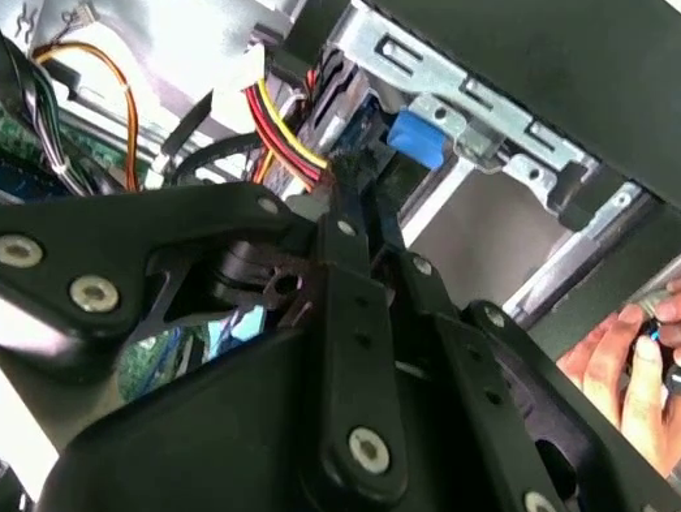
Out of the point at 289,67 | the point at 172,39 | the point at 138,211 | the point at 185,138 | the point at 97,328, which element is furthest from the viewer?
the point at 172,39

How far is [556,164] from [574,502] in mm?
87

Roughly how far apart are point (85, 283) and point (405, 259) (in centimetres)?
7.6

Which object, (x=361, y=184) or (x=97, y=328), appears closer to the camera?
(x=97, y=328)

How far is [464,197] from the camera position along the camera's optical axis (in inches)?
10.78

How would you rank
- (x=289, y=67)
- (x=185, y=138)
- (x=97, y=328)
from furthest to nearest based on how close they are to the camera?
(x=185, y=138) > (x=289, y=67) > (x=97, y=328)

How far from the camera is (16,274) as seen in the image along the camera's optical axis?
64 mm

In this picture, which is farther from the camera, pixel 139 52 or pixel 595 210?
pixel 139 52

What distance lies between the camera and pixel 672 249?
0.156 metres

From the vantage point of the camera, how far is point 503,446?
76 millimetres

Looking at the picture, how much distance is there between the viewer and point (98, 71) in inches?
10.99

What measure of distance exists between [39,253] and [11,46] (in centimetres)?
14.5

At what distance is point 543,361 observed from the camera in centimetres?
11.1

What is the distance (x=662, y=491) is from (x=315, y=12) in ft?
0.383

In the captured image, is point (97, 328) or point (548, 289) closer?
point (97, 328)

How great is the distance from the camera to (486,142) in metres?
0.155

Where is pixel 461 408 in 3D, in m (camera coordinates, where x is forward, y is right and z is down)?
(0.083, 0.019, 0.024)

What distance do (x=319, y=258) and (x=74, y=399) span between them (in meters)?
0.055

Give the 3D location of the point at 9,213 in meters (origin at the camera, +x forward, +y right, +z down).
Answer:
(0.072, -0.048, -0.006)

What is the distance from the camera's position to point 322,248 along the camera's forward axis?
111mm

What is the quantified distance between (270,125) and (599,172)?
9.6 centimetres

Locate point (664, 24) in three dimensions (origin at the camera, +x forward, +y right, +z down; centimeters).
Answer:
(12.1, 7.6, -5.4)

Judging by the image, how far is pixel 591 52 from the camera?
124 millimetres
